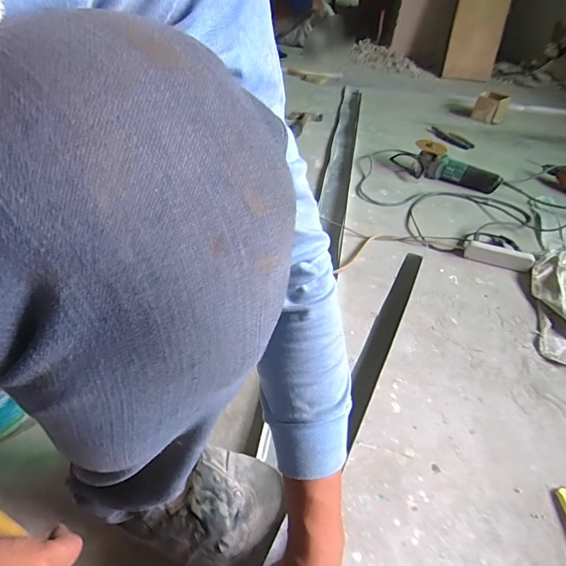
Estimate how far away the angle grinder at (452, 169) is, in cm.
122.7
